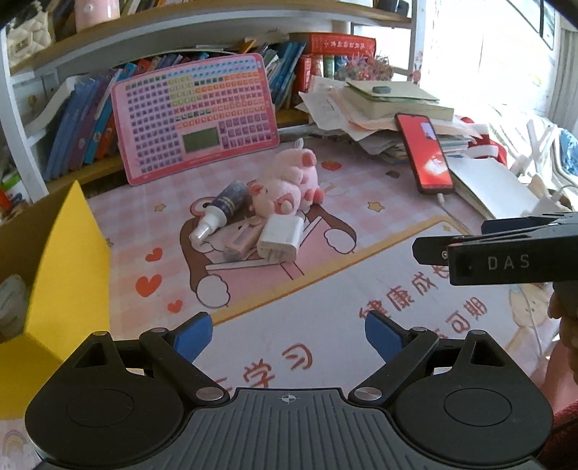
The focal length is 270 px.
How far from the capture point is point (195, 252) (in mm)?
314

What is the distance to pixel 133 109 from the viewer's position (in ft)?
1.29

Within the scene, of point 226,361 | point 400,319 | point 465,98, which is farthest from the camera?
point 465,98

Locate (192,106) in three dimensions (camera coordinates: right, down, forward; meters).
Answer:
(-0.189, -0.273, 0.440)

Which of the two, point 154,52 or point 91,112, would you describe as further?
point 154,52

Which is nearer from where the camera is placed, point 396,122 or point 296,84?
point 396,122

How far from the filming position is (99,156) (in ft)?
1.50

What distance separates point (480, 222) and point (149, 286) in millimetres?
479

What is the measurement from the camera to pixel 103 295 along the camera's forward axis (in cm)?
24.5

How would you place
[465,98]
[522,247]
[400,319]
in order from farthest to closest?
[465,98] → [400,319] → [522,247]

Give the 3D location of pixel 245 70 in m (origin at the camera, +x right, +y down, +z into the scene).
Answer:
(-0.092, -0.362, 0.455)

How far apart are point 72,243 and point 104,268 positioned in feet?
0.27

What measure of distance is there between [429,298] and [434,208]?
0.18m

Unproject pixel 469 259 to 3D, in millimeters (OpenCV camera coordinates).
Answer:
(80, 4, 102)

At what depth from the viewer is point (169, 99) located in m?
0.42

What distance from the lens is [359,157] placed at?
0.50 metres

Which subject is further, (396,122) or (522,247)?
(396,122)

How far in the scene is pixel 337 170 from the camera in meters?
0.46

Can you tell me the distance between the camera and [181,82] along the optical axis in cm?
41.6

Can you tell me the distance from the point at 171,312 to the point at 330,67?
0.71 metres

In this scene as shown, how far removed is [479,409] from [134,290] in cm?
31.7

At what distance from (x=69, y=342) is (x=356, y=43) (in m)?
0.82

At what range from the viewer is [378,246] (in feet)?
1.05
